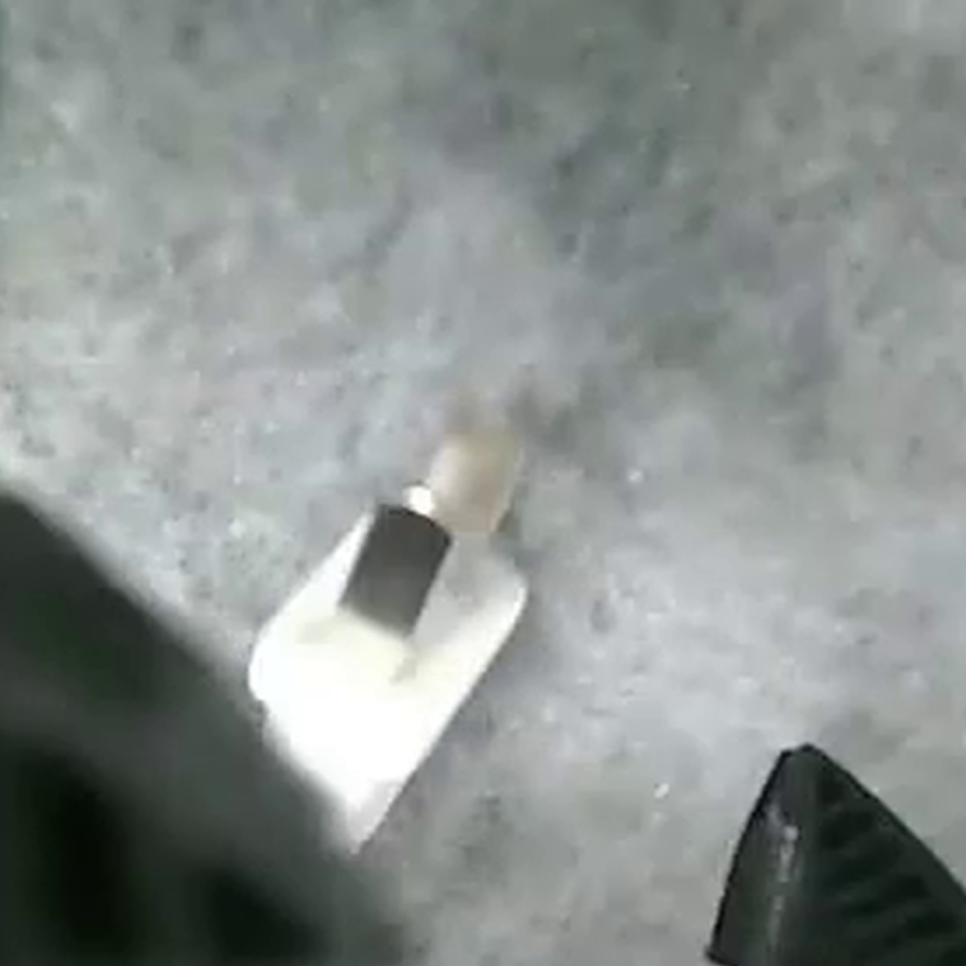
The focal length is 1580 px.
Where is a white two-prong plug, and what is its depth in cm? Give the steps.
Location: (383, 645)
Edge pixels: (298, 761), (517, 445)
Span in pixels = √((517 − 298)² + (761 − 445)²) = 384 px
True span ≈ 3.3 cm
Distance from the camera = focal length × true span ÷ span in pixels = 1580 × 3.3 ÷ 384 = 13.6 cm
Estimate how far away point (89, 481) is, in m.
0.14
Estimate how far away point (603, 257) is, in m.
0.12
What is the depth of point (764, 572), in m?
0.14
